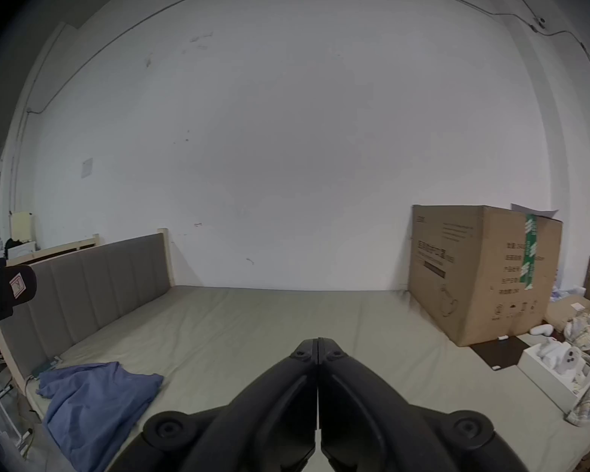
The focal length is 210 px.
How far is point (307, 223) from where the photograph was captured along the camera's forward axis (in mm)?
1162

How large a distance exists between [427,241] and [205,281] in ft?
4.23

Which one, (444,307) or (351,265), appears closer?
(444,307)

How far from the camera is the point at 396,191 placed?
3.552 ft

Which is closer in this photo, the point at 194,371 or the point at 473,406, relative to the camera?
the point at 473,406

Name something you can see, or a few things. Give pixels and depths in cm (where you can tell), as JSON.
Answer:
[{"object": "blue short-sleeved shirt", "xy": [95, 401]}, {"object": "big cardboard box", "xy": [483, 273], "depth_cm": 49.6}]

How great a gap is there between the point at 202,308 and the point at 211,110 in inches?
45.04

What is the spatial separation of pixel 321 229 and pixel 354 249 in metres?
0.22

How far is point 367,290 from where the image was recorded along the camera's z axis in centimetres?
116.9

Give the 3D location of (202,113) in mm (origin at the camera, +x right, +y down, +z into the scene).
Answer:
(-591, -772, 1144)

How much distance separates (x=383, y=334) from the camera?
0.69 m

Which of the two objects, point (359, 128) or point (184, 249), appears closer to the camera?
point (359, 128)

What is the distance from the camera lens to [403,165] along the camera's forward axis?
1.06 m

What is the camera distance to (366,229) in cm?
112.8

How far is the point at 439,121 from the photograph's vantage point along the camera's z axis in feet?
3.24

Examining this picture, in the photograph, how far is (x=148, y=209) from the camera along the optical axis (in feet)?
4.14

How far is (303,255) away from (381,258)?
1.471ft

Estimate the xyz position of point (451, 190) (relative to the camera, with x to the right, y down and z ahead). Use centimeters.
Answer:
(92.1, -29.5, 103.5)
